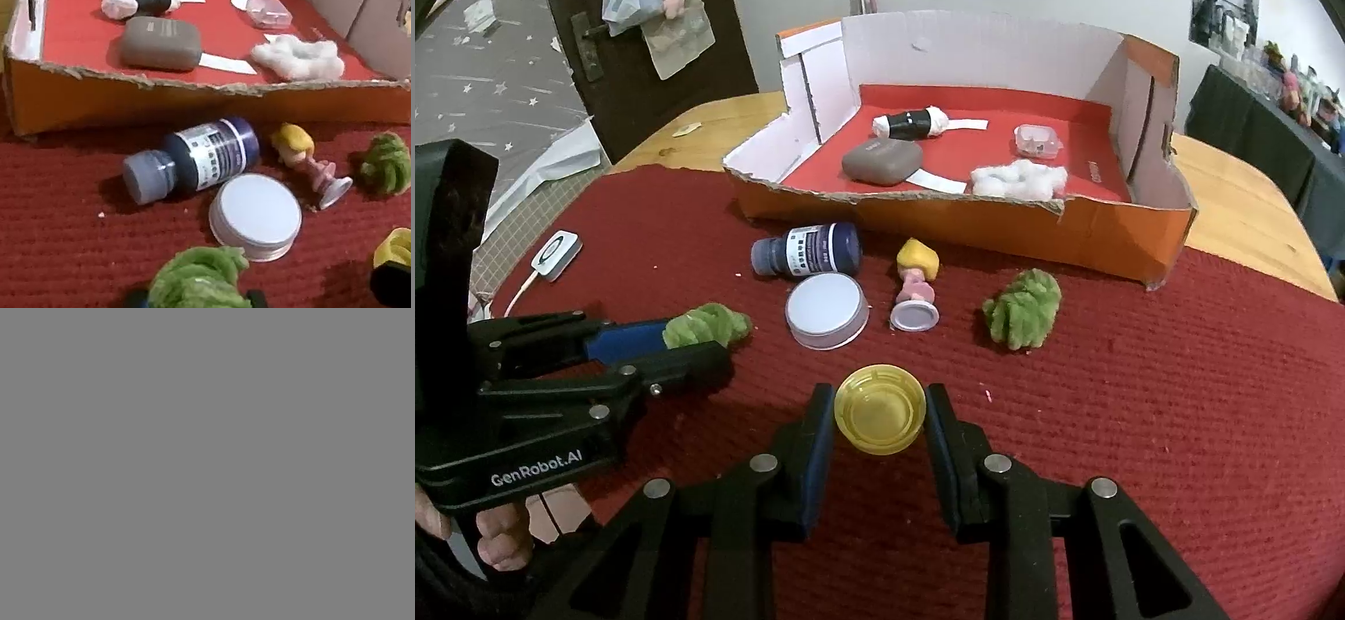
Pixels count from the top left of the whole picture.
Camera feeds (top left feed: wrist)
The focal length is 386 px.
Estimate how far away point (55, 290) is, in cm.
13.4
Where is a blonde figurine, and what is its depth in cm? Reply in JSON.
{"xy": [306, 161], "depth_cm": 18.6}
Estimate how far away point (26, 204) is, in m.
0.153
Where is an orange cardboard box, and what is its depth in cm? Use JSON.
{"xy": [226, 107], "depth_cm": 17.2}
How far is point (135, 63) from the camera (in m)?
0.214
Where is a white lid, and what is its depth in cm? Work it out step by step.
Position in the image: (256, 212)
Edge pixels: (216, 193), (295, 239)
Size in the image = √((295 − 216)² + (239 − 193)²) = 91 px
Physical size ≈ 3.8 cm
Distance from the camera = focal length × physical size / size in the image = 386 × 3.8 / 91 = 16.1 cm
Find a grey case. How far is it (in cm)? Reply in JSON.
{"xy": [161, 43], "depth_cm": 20.8}
